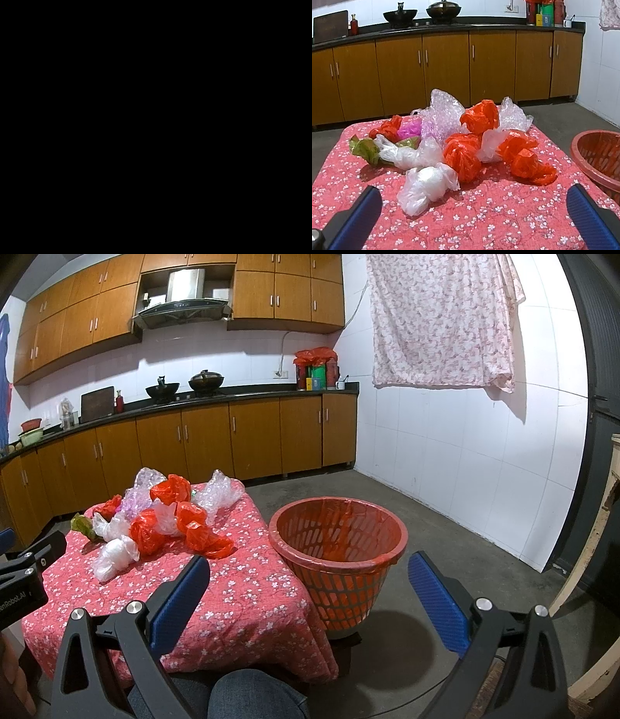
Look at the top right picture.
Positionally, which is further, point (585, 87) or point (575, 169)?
point (585, 87)

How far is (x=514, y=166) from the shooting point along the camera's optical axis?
0.374 m

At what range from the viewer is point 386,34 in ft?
5.091

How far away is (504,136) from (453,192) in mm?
130

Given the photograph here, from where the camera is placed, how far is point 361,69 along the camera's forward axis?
162.0cm

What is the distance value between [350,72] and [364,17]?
0.726 m

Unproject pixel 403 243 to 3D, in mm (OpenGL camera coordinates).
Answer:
(-88, -162, -266)

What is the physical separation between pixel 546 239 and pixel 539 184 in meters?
0.119

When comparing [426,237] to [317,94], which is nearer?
[426,237]

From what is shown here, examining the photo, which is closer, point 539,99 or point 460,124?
point 460,124

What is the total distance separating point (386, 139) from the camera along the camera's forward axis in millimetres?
438

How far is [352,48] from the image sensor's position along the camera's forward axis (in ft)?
5.020

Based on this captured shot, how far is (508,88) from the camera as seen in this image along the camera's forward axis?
77.42 inches

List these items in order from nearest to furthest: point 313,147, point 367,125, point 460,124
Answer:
point 460,124 < point 367,125 < point 313,147

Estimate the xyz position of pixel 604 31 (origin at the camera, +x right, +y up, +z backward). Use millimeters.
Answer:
(1227, 843, -1578)

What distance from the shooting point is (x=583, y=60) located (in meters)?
1.959

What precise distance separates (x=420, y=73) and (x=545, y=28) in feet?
3.860

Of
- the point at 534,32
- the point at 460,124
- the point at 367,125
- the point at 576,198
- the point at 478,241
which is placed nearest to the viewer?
the point at 576,198

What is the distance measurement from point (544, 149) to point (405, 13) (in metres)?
1.686

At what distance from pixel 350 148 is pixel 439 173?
19.0cm

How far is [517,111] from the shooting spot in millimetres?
529

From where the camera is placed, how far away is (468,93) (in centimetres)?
190.3

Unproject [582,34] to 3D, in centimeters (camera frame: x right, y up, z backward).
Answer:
(115.7, 91.2, -187.0)
